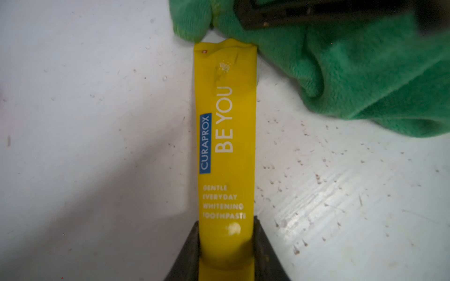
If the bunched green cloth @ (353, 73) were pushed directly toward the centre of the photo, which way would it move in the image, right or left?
Left

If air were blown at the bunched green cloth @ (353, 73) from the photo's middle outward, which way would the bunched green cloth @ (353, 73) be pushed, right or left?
Right

